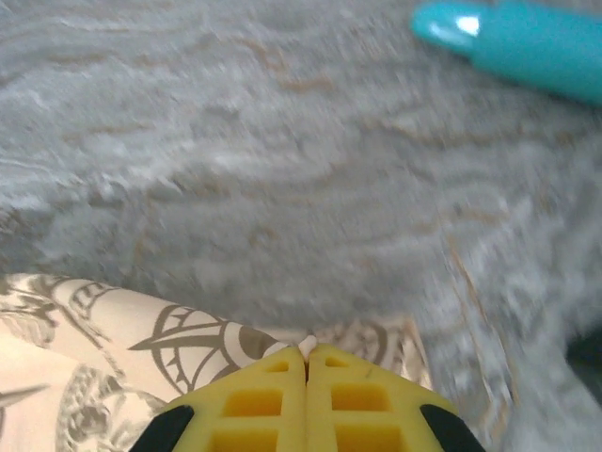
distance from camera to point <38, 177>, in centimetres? 23.7 centimetres
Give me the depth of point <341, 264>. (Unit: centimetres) 18.9 centimetres
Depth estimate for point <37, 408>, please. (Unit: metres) 0.200 metres
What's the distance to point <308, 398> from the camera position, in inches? 2.6 inches
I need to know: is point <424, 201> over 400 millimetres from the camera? No
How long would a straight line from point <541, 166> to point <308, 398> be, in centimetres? 17.3 centimetres
